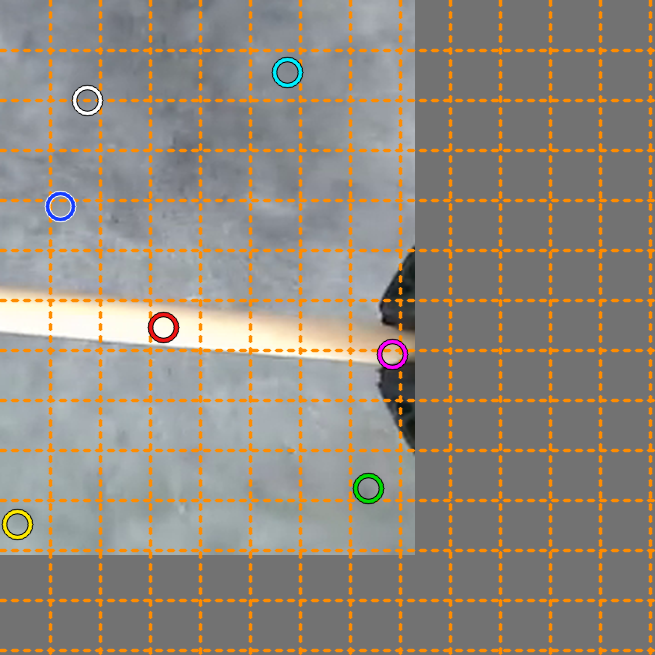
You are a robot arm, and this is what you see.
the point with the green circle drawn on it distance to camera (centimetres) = 17.3
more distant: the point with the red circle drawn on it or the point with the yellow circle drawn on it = point with the yellow circle drawn on it
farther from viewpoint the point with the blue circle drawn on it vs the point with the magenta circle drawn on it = point with the blue circle drawn on it
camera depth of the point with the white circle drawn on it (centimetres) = 16.0
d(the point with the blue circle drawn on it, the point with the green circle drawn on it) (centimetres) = 8.6
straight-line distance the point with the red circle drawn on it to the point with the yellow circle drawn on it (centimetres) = 6.4
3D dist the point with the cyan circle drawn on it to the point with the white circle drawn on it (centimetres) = 4.0
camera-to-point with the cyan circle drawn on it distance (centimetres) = 16.8
